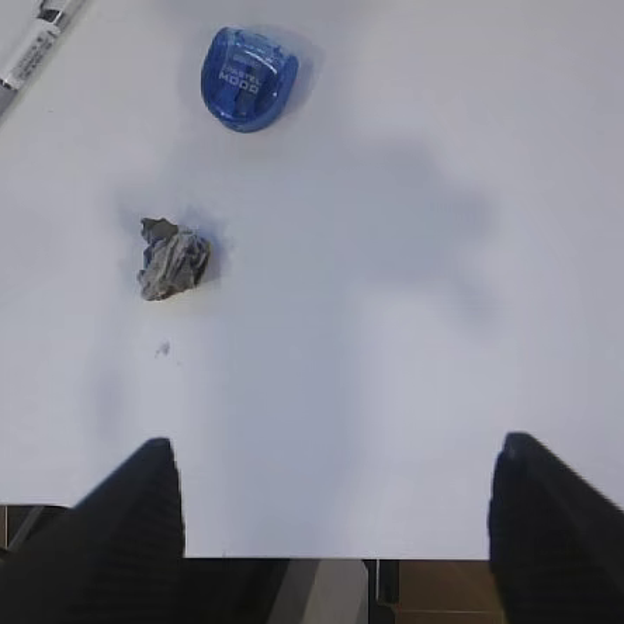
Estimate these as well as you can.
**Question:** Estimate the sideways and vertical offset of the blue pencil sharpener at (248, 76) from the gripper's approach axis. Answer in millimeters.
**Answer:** The gripper should go 30 mm left and 43 mm up.

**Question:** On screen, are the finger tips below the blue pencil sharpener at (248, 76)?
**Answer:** Yes.

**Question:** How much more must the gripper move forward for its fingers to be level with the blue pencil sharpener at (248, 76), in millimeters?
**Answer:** 206 mm or so.

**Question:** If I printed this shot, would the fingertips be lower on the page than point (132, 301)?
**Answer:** Yes.

